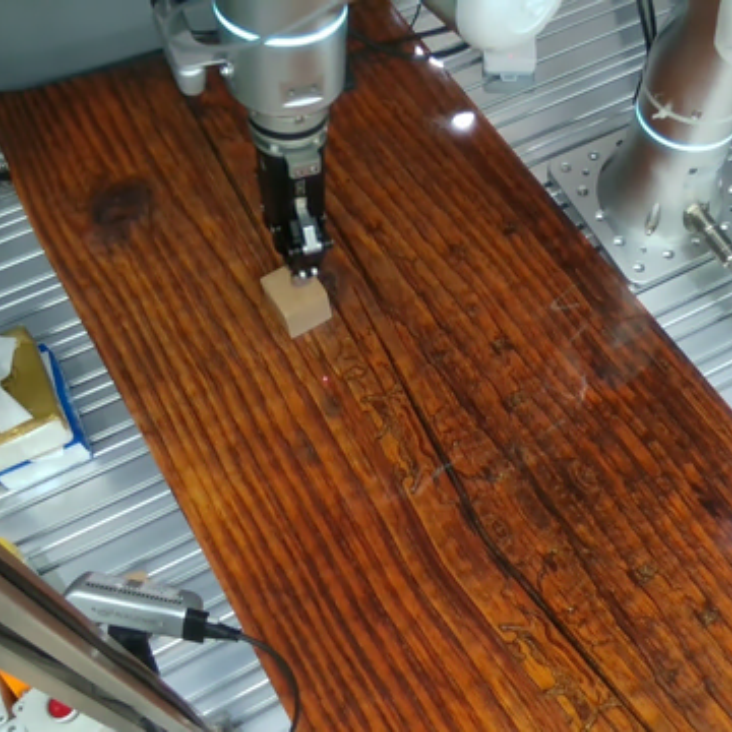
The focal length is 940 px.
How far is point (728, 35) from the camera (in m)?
0.921
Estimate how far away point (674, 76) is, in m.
1.007
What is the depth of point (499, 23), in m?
0.653
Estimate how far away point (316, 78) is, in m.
0.731
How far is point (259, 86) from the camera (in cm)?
72.7
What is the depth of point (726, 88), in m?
0.995
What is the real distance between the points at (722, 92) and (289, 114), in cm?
49.8
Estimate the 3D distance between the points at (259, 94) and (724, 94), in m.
0.525
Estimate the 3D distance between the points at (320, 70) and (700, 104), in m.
0.476
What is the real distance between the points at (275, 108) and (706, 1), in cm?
44.6
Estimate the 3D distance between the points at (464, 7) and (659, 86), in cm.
45.2
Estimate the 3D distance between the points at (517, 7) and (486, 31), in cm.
2.6
